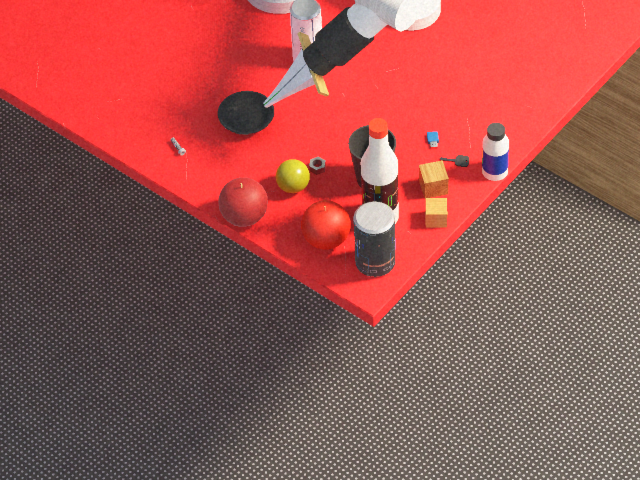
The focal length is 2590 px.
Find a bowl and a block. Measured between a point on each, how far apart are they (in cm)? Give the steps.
Bowl: at (245, 112), depth ~ 444.4 cm
Block: at (436, 212), depth ~ 425.4 cm
Gap across the image ~ 36.3 cm
Depth gap = 444.4 - 425.4 = 19.0 cm
Straight-line distance = sqrt(gap across the image**2 + depth gap**2) = sqrt(36.3**2 + 19.0**2) = 41.0 cm
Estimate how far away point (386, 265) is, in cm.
420.0
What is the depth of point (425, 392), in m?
5.026
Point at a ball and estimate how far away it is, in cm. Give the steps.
Location: (292, 176)
Edges: (276, 176), (309, 176)
Size in the image = 309 - 276 = 33 px
Physical size ~ 5.5 cm
Depth = focal length * physical size / size in the image = 2590 * 5.5 / 33 = 431.7 cm
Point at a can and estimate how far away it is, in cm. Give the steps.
Location: (374, 239)
Edges: (354, 240), (394, 238)
Size in the image = sqrt((394 - 354)**2 + (240 - 238)**2) = 40 px
Physical size ~ 6.4 cm
Depth = focal length * physical size / size in the image = 2590 * 6.4 / 40 = 414.4 cm
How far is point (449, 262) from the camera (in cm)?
522.0
